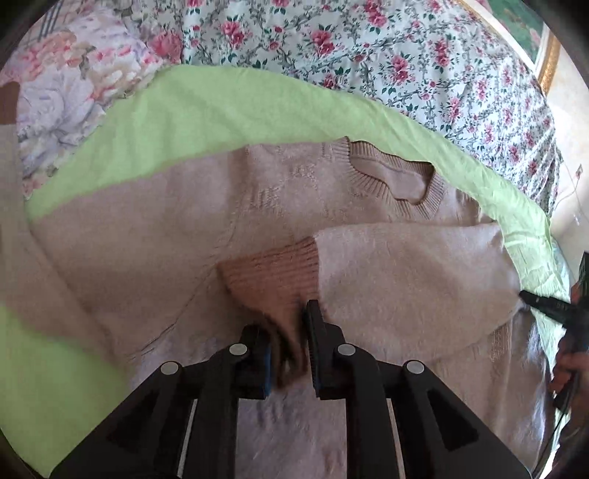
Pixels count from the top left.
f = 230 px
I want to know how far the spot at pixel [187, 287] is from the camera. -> Around 12.8 centimeters.
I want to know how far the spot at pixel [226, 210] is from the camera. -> Around 16.9 centimeters.
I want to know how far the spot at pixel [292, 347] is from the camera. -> Around 10.6 centimeters.
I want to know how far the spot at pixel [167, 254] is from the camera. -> Around 13.7 centimeters.
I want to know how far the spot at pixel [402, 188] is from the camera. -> Around 25.2 centimeters.
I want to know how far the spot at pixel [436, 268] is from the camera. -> Around 19.3 centimeters.
